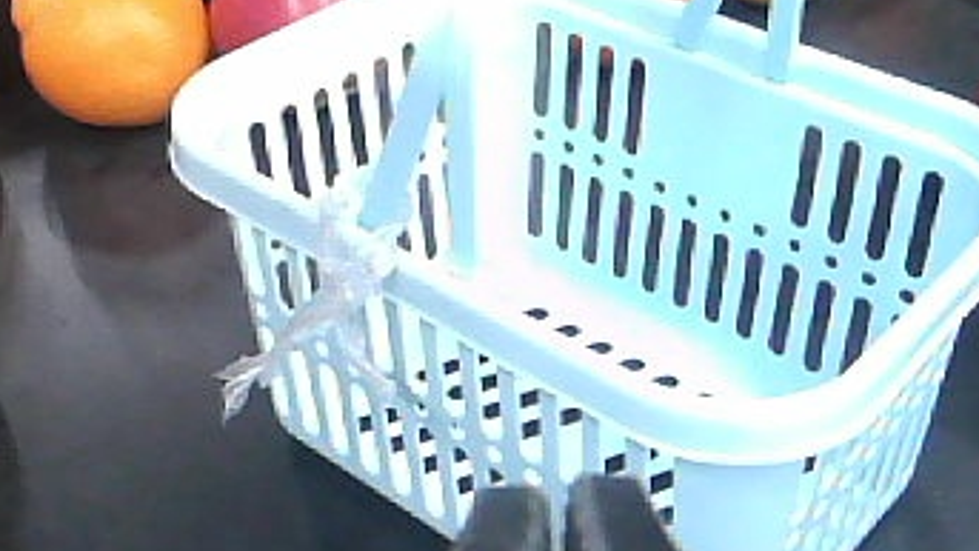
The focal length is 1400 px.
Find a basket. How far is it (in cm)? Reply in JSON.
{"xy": [569, 224], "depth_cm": 64.3}
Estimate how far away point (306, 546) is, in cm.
53.1
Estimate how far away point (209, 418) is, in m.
0.59
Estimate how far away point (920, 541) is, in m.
0.54
